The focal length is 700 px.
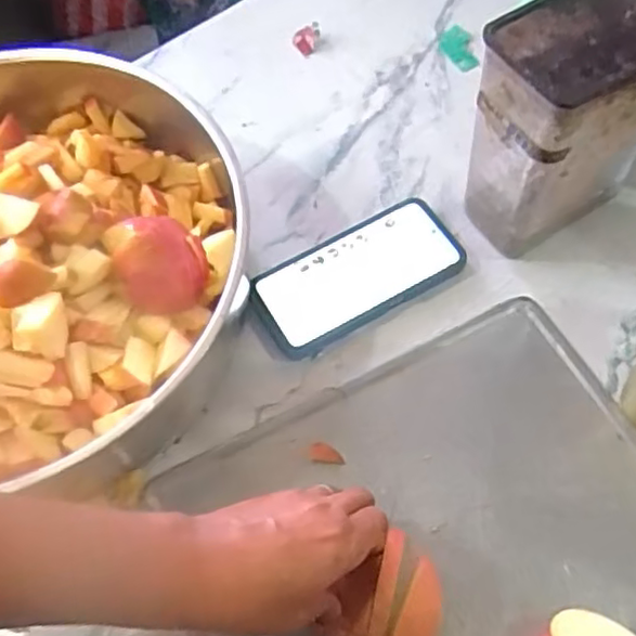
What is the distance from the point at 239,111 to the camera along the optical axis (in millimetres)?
672

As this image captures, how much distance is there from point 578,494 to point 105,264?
36.6cm

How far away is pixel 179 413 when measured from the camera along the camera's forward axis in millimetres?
490

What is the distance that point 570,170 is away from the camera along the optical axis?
19.27 inches

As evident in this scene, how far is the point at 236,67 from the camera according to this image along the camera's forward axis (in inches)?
27.57

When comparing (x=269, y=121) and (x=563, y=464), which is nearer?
(x=563, y=464)

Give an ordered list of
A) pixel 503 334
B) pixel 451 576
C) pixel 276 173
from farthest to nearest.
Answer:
pixel 276 173 → pixel 503 334 → pixel 451 576

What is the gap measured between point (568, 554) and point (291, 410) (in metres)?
0.216

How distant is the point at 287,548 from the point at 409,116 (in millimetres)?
455

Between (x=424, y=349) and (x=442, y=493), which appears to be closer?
(x=442, y=493)

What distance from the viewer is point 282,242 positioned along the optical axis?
59.1 cm

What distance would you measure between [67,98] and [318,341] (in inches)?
11.89

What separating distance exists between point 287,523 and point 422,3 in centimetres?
59.7

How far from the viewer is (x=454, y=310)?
1.797ft

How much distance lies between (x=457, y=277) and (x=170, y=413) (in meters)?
0.249

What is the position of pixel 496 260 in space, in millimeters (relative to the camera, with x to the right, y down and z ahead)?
(147, -47, 572)

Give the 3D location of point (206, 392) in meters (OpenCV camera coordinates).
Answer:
(-0.084, 0.056, 0.529)

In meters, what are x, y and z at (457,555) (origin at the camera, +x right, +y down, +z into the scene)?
(0.095, 0.160, 0.466)

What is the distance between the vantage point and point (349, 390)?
52.7 cm

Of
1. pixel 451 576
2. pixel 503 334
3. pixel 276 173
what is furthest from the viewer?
pixel 276 173

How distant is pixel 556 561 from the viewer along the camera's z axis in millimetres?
456

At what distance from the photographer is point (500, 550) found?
0.464m

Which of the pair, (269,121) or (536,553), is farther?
(269,121)
